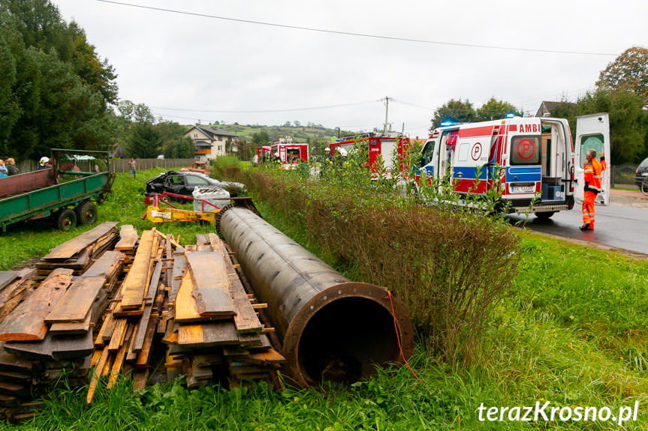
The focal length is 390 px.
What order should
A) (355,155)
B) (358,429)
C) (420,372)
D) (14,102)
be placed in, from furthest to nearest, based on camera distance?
(14,102), (355,155), (420,372), (358,429)

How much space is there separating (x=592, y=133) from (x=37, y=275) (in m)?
12.2

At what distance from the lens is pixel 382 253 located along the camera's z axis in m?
4.18

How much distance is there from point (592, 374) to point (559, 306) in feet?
5.71

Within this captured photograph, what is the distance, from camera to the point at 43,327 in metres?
3.17

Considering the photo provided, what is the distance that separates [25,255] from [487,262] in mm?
8586

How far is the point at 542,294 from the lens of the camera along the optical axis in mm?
5246

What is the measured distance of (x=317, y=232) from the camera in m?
6.75

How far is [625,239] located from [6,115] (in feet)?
75.5

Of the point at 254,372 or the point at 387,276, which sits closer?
the point at 254,372

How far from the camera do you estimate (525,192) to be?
9.06 meters

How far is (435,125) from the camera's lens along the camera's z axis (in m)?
56.8

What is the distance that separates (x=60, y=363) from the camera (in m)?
3.08

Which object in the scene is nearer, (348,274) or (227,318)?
(227,318)

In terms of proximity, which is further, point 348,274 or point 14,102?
point 14,102

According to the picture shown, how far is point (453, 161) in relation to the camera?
33.7ft

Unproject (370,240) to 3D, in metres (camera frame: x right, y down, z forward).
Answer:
(0.53, 0.29, 4.47)

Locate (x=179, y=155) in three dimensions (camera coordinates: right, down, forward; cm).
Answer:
(-2421, -1003, 6550)

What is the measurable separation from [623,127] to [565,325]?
85.8 feet

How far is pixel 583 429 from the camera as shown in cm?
281

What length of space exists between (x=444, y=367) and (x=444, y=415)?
519 mm

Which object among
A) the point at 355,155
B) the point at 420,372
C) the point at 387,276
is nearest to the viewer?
the point at 420,372

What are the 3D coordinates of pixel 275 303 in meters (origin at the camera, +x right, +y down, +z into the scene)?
(-0.46, 0.85, 3.78)
